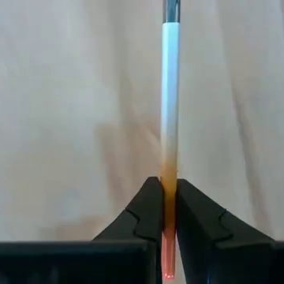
- Work out how far pixel (6, 131) is from the camera's viewpoint.
A. 6.8 cm
B. 13.0 cm
- B
- Camera-to-pixel (77, 126) range?
A. 7.9 cm
B. 13.8 cm
- B
- Check whether the orange stretch located at (168, 175) lies at a greater depth than pixel (118, 146).
A. Yes
B. No
- B
- How far is pixel (188, 191) from where the picture was taken?
A. 19.0 cm
B. 9.0 cm
- B
- Pixel (122, 189) closer than 20 cm to the lens?
A. Yes
B. No
- A
- How far from the camera would you say pixel (100, 51) is?
A. 7.4 cm
B. 2.0 cm
C. 14.0 cm
D. 3.9 cm
- C
- what depth is pixel (202, 52) at
A. 15.4 cm
B. 8.3 cm
- A
